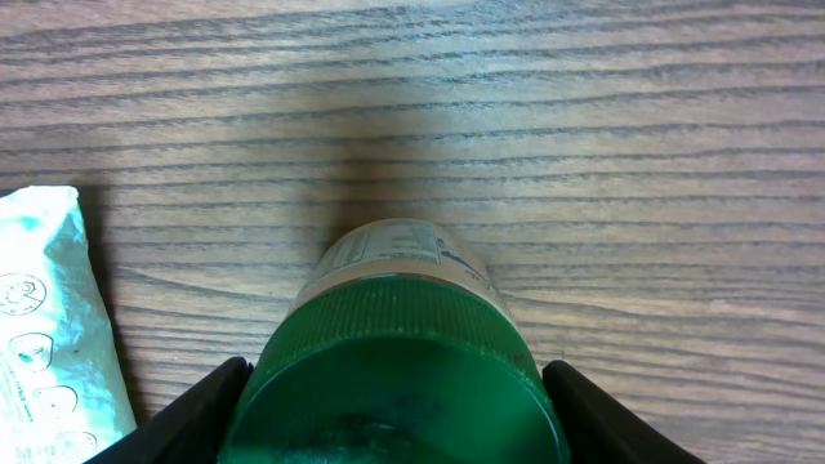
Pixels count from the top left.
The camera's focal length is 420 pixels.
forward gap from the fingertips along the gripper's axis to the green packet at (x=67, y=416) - 2.7 cm
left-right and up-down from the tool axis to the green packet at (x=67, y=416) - 11.3 cm left, 4.2 cm down
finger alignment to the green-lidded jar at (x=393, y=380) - 0.2 cm left, 2.0 cm up
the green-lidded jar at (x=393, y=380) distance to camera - 6.9 cm
